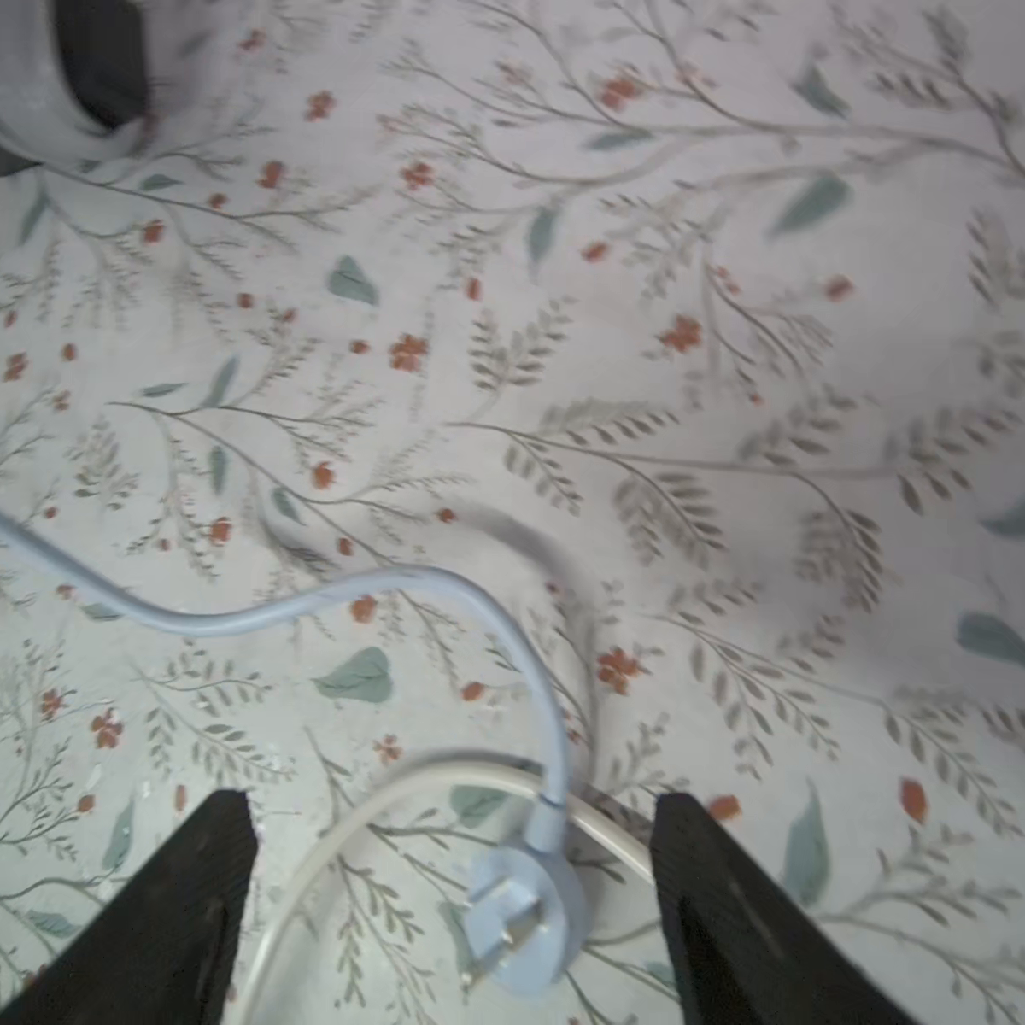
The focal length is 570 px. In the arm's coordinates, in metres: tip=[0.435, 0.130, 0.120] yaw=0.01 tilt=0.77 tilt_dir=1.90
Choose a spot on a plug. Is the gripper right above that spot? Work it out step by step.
Plug: pixel (528, 923)
Going straight down, the gripper lands at: (543, 747)
Error right in the image ≈ -0.006 m
Error up in the image ≈ -0.047 m
Image right, in the arm's axes = (cos(yaw), sin(yaw)) = (cos(0.01), sin(0.01)) = (1.000, 0.010)
Image up, in the arm's axes = (-sin(yaw), cos(yaw)) = (-0.010, 1.000)
Move = error right * image right + error up * image up = -0.006 * (1.000, 0.010) + (-0.047) * (-0.010, 1.000) = (-0.006, -0.047) m
New position = tip + move = (0.435, 0.130) + (-0.006, -0.047) = (0.429, 0.083) m
Distance to move = sqrt((-0.006)^2 + (-0.047)^2) = 0.047 m
Lined up (within 0.02 m)? 0.047 >= 0.02, so no
